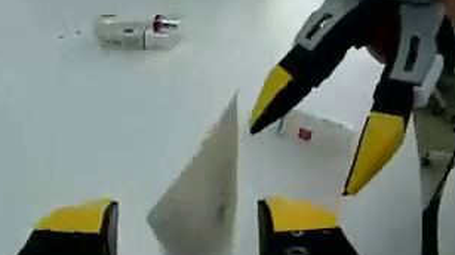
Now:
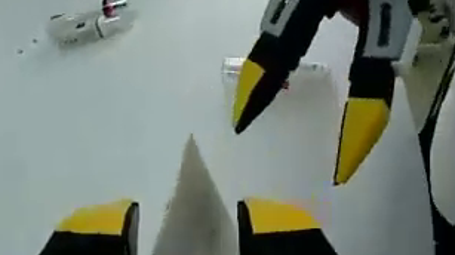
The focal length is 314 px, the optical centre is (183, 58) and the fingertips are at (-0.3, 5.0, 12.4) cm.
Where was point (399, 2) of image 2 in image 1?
[427, 37]
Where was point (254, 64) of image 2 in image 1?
[282, 70]
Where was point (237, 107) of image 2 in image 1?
[258, 106]
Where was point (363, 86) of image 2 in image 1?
[385, 106]
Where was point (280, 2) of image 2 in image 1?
[317, 22]
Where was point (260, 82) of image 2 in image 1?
[285, 87]
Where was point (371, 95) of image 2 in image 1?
[391, 113]
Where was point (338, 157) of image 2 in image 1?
[352, 168]
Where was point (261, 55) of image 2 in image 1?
[291, 64]
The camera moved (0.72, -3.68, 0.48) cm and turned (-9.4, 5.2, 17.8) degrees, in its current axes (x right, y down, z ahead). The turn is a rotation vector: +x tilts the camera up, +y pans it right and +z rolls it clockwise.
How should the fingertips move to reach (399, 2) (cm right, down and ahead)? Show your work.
In image 1: (427, 37)
Lens distortion: too large to triangulate
Depth by eye ≈ 13.4 cm
Right of the camera ≈ 11.3 cm
Down from the camera ≈ -2.9 cm
Offset = (right, down, depth) - fingertips = (11.3, -2.9, 13.4) - (-0.3, 5.0, 12.4) = (11.6, -7.9, 1.0) cm
Between the fingers? no
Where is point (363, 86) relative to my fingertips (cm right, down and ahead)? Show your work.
In image 1: (385, 106)
Lens distortion: significant, but it mostly cancels in the depth
Without the rotation = (385, 106) rotated by (9.4, -5.2, -17.8) degrees = (345, -3)
Parallax in y = -3 - 86 = -89 px
Pixels from centre = -3 - 58 = -61 px
Depth = (focal length * move down - pixels from centre * move ahead) / parallax = (314 * (-3.68) - (-61) * 0.48) / (-89) = (-1155.52 - (-29.28)) / (-89) = -1126.24 / (-89) = 12.7 cm
Right of the camera ≈ 8.3 cm
Down from the camera ≈ 1.3 cm
Offset = (right, down, depth) - fingertips = (8.3, 1.3, 12.7) - (-0.3, 5.0, 12.4) = (8.6, -3.7, 0.3) cm
Between the fingers? no
